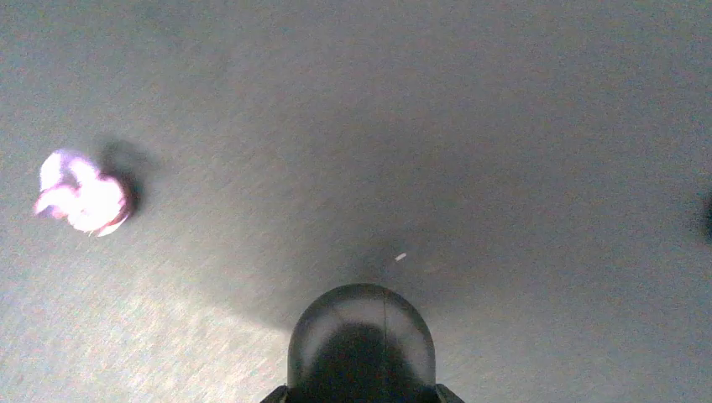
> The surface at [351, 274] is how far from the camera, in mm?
around 136 mm
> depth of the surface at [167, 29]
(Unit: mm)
around 128 mm
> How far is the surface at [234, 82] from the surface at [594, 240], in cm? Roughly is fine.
around 15 cm
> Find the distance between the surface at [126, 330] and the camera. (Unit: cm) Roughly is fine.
around 13 cm
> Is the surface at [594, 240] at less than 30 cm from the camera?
yes
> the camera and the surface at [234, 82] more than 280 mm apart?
no
